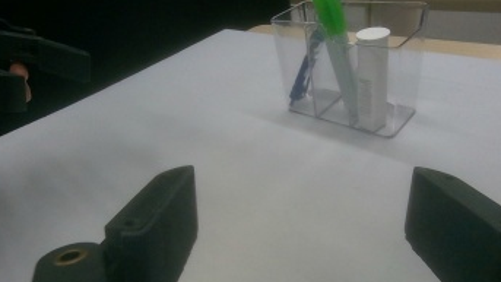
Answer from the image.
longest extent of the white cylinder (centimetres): 9
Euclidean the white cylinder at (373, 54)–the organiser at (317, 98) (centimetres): 8
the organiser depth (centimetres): 32
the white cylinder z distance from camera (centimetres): 25
